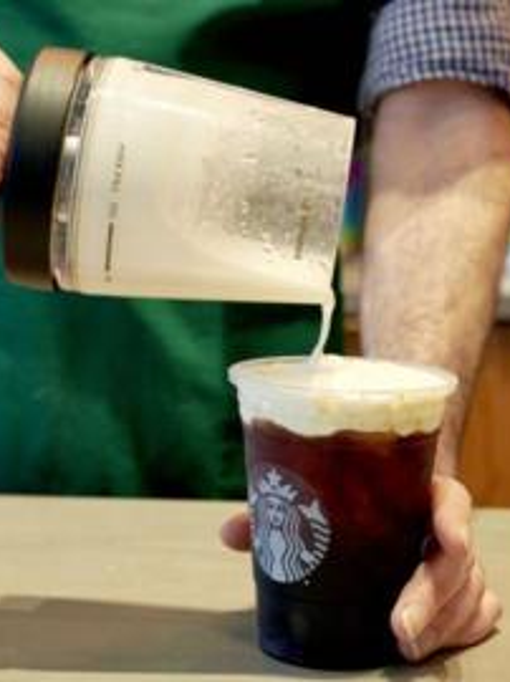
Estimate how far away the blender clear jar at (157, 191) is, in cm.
83.3
